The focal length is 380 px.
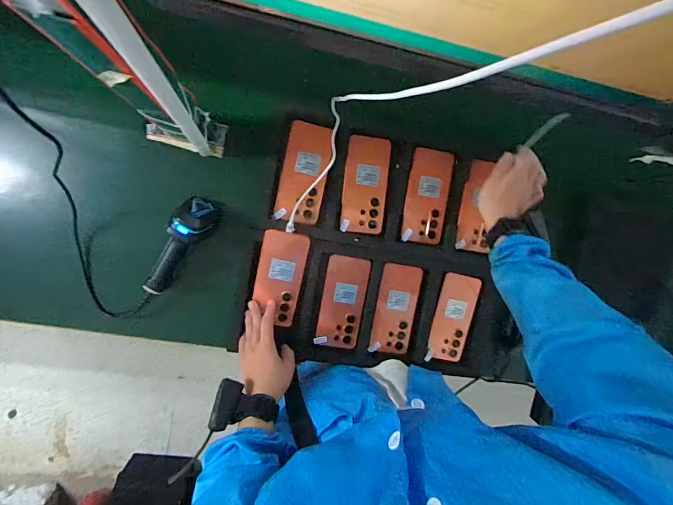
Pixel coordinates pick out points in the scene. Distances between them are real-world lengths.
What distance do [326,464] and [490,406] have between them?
58.2 centimetres

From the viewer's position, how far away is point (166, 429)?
140.3cm

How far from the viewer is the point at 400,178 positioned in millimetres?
714

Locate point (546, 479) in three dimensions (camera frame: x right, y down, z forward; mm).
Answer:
(155, 168, 284)

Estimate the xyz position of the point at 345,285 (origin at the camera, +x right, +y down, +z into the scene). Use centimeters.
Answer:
(1.6, 6.1, 71.4)

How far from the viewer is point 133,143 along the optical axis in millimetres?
651

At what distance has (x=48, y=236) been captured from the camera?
702 mm

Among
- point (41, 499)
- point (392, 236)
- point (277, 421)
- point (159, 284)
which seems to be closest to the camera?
point (277, 421)

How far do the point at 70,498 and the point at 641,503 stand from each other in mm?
1803

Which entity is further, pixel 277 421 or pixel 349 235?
pixel 349 235

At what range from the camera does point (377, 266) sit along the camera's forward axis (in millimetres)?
721

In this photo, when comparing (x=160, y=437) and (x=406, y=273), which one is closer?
(x=406, y=273)

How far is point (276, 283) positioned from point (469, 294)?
374mm

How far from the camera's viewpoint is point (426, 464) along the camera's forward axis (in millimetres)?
341

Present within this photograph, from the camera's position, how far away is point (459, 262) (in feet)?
2.431

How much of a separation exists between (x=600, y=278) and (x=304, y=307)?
29.64 inches

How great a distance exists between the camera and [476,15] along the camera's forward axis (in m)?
0.186

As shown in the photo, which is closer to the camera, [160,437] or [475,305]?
[475,305]

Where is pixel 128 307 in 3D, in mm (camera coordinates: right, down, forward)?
(-376, 100, 693)

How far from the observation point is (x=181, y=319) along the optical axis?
67.3 centimetres

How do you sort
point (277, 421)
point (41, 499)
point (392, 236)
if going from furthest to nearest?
point (41, 499) > point (392, 236) > point (277, 421)

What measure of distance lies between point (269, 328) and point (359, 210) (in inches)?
10.36

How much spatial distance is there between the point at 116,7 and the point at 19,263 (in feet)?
2.121
